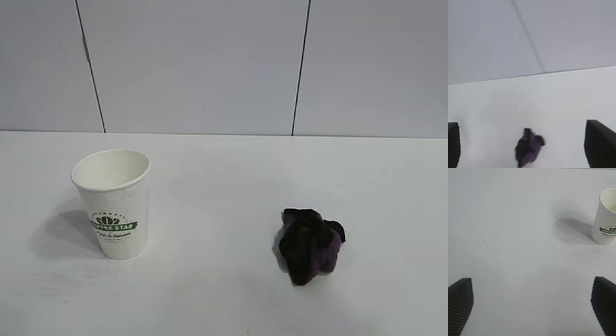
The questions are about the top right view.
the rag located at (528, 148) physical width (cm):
7.0
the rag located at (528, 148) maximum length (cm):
10.6
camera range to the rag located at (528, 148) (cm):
60.3
